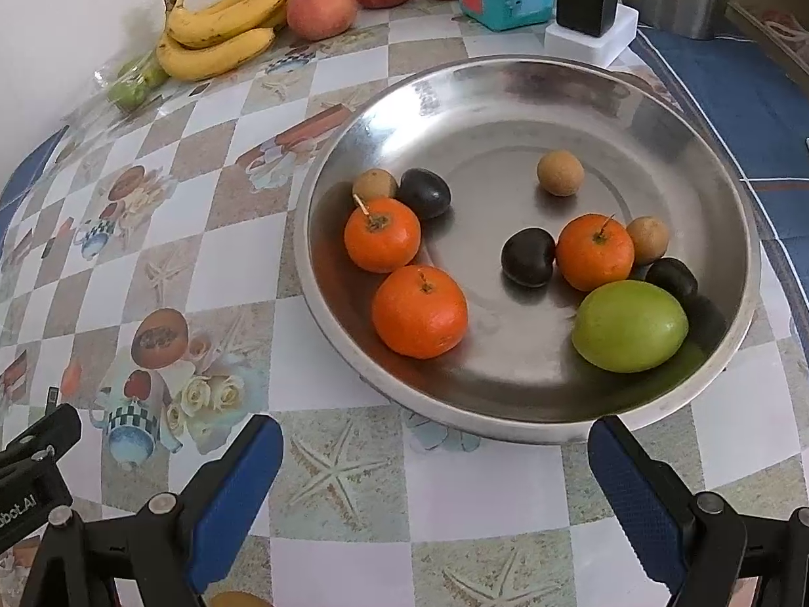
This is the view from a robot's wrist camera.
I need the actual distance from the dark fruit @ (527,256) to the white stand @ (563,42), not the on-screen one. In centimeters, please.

20.2

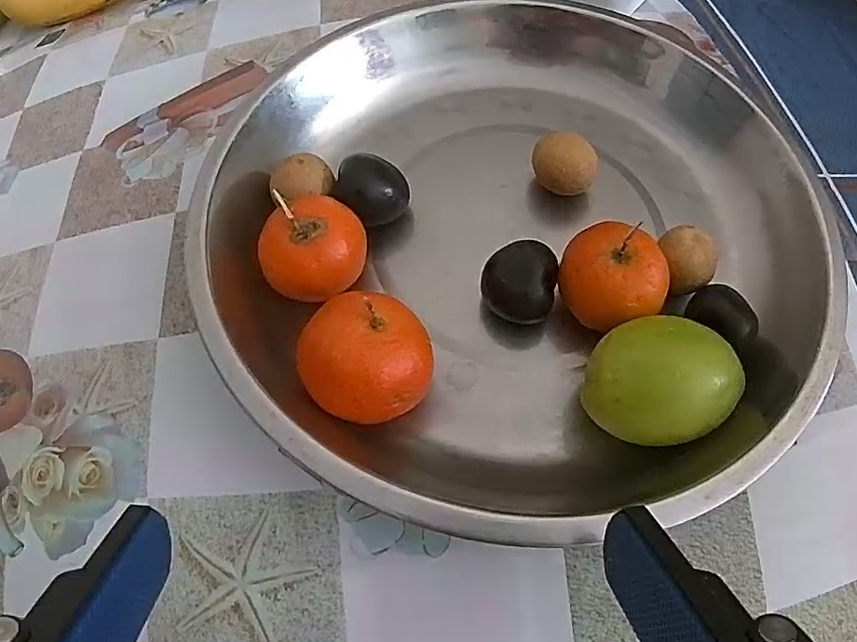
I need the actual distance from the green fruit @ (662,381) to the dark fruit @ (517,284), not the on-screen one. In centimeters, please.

5.6

